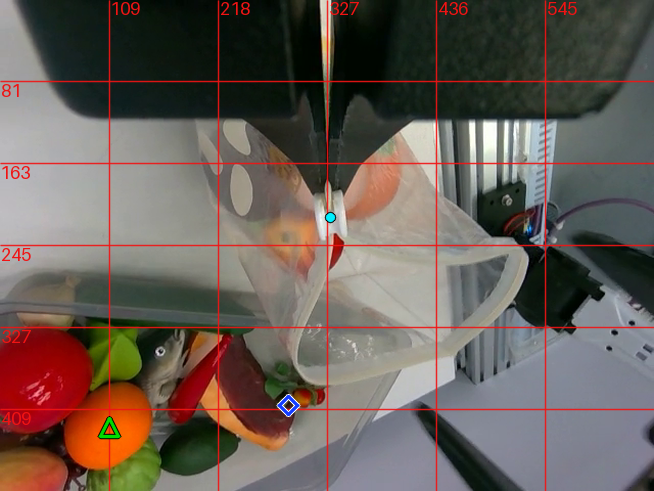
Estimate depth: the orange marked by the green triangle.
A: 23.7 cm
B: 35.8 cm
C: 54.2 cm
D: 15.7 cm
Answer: B
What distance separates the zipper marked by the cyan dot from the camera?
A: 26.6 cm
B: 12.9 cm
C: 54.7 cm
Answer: B
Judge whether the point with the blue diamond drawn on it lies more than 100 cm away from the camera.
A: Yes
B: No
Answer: B
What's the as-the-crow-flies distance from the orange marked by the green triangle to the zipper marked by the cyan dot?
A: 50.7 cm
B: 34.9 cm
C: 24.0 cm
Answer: B
